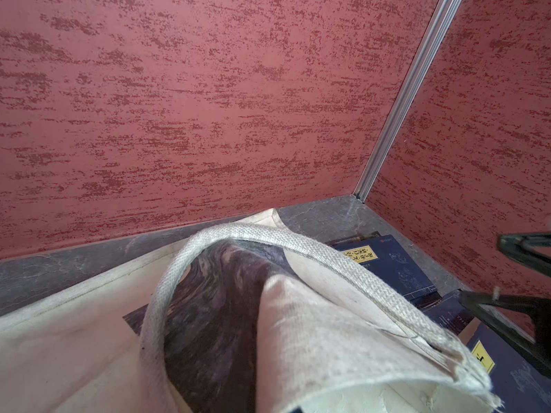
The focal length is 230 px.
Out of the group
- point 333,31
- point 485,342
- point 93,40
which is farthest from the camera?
point 333,31

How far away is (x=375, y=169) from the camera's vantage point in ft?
2.69

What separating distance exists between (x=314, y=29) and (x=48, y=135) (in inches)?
19.53

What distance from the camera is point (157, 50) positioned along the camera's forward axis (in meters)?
0.34

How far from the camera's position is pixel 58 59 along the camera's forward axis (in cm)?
29.2

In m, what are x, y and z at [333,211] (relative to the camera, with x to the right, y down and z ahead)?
(0.171, 0.015, 0.721)

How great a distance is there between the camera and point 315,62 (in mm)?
499

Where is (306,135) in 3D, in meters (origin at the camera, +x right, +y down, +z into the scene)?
(0.077, -0.171, 0.602)

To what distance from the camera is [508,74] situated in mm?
547

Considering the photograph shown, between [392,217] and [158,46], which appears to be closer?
[158,46]

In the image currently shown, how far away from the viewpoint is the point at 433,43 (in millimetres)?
633

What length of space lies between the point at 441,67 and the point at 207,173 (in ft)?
2.16

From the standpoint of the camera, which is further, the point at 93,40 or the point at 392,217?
the point at 392,217

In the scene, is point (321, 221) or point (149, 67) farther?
point (321, 221)

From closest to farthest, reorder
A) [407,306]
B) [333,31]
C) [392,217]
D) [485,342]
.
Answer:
[407,306] → [485,342] → [333,31] → [392,217]

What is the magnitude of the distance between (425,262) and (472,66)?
459 mm

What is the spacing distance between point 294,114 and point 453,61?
0.43m

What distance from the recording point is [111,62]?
32.2cm

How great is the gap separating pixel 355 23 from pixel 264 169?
34.8cm

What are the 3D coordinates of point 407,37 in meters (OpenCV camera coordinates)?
(0.327, -0.395, 0.605)

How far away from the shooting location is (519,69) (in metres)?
0.53

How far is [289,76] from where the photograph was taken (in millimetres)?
485

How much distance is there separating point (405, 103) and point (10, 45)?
844 mm
